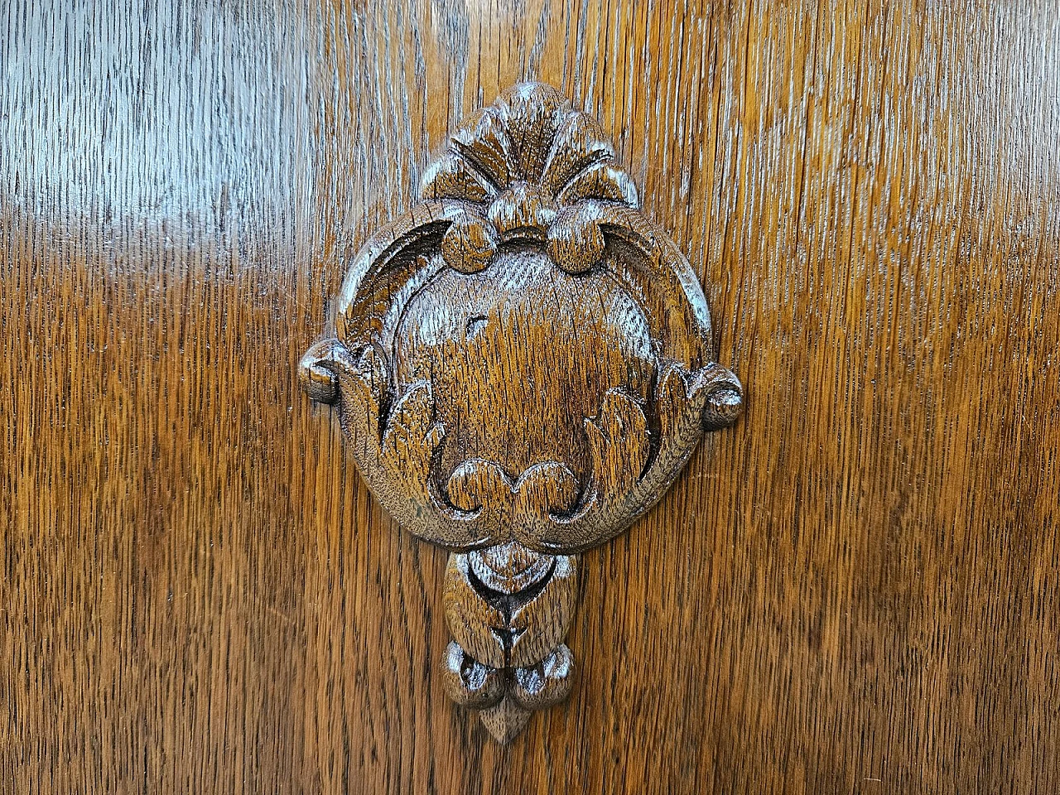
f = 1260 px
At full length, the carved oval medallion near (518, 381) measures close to 230 mm.
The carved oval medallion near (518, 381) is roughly 155 mm across.
